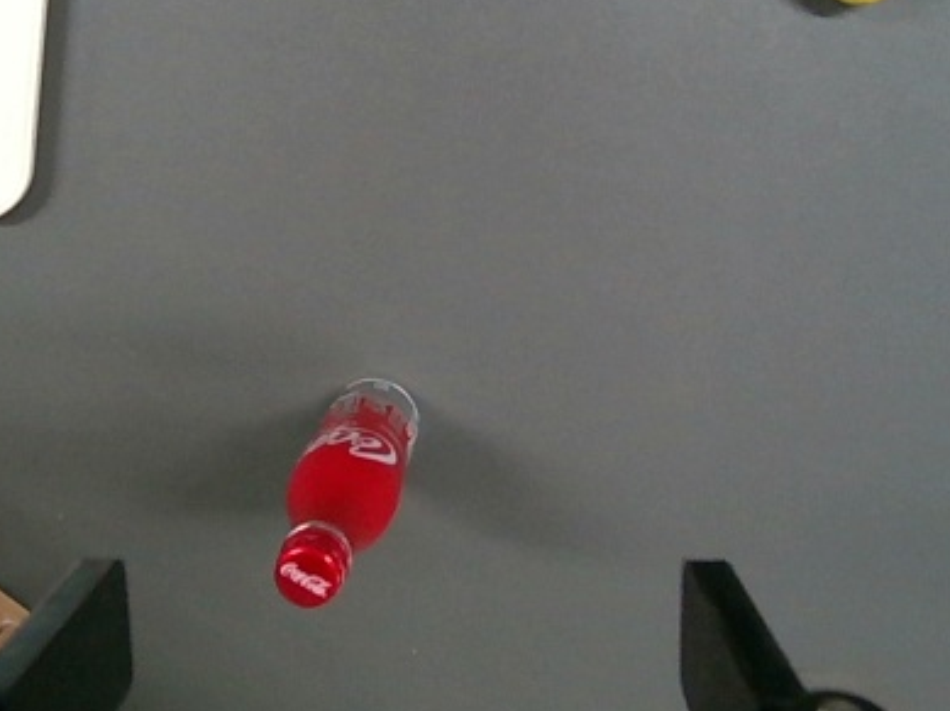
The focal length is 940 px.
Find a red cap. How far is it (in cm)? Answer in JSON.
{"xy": [313, 555], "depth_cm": 38.2}
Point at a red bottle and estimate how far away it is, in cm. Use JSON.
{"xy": [348, 477], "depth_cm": 42.9}
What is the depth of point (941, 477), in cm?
55.0
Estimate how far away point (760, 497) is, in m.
0.556
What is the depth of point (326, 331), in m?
0.551
